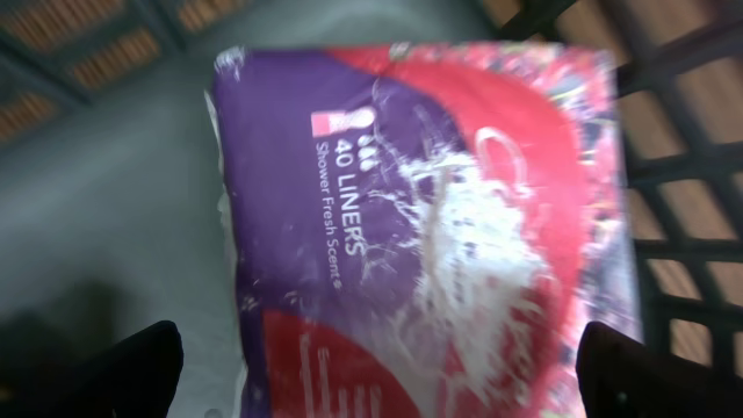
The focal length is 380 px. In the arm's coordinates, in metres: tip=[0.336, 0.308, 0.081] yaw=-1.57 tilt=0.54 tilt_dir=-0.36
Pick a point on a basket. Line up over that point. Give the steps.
Basket: at (679, 74)
Going straight down, the gripper lands at: (368, 342)
Gap right in the picture ≈ 0.096 m
Gap up in the picture ≈ 0.077 m
Picture right, in the arm's axes = (cos(yaw), sin(yaw)) = (cos(-1.57), sin(-1.57)) = (0.001, -1.000)
Picture up, in the arm's axes = (-sin(yaw), cos(yaw)) = (1.000, 0.001)
Move = gap right × picture right + gap up × picture up = 0.096 × (0.001, -1.000) + 0.077 × (1.000, 0.001) = (0.077, -0.096) m
Target = tip + move = (0.336, 0.308) + (0.077, -0.096) = (0.413, 0.212) m
Length of the move = √(0.077² + (-0.096)²) = 0.123 m
Already lined up (within 0.02 m)? 0.123 ≥ 0.02, so no
